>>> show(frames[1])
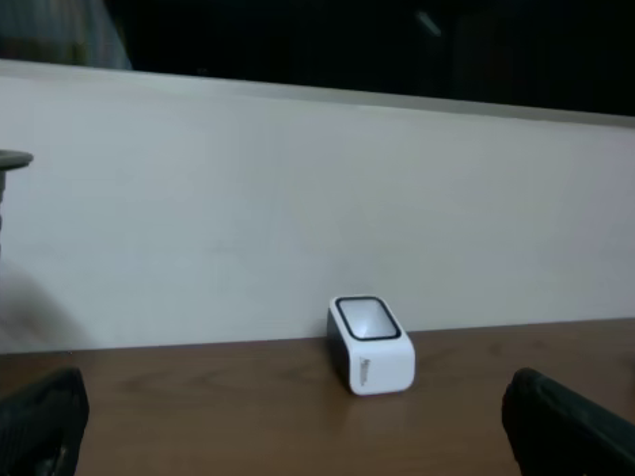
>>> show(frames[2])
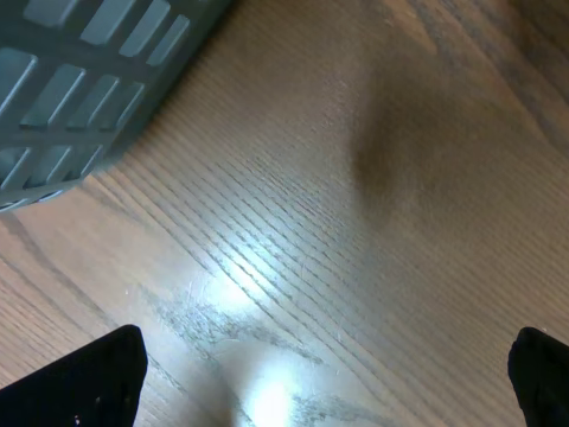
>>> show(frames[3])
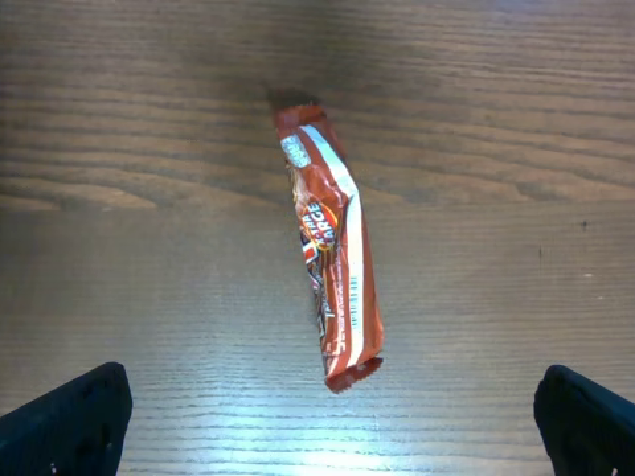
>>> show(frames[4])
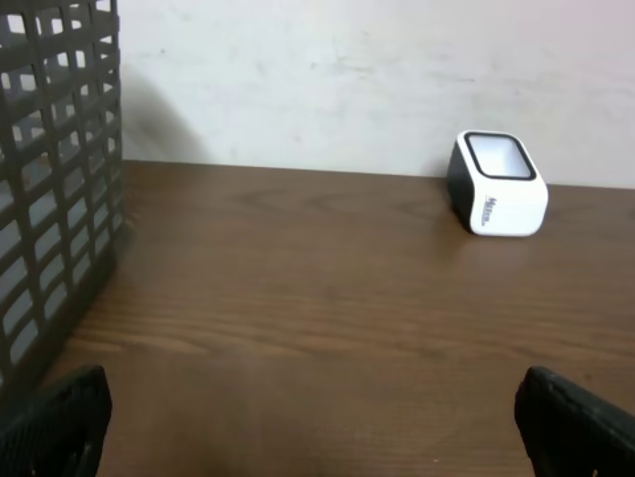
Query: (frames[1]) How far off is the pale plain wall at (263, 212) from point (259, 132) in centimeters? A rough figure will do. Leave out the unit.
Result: 11
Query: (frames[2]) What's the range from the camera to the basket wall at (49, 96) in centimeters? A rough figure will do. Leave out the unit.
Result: 14
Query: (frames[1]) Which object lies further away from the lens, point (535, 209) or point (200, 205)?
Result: point (535, 209)
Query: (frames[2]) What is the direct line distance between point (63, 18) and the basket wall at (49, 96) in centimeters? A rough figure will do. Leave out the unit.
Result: 3
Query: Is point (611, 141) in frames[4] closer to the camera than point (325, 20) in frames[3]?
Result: no
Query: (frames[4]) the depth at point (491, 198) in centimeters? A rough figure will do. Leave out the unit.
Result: 47
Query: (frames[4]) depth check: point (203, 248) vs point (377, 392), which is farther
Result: point (203, 248)
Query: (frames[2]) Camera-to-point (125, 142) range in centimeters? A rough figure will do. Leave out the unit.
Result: 23
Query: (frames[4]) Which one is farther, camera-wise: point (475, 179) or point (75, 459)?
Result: point (475, 179)
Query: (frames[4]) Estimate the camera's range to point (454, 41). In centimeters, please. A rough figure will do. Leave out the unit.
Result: 54
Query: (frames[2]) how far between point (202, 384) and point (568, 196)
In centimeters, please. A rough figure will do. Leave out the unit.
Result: 25
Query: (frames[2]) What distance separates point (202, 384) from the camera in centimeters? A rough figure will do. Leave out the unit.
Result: 26
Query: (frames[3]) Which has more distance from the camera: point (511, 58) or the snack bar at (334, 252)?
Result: point (511, 58)
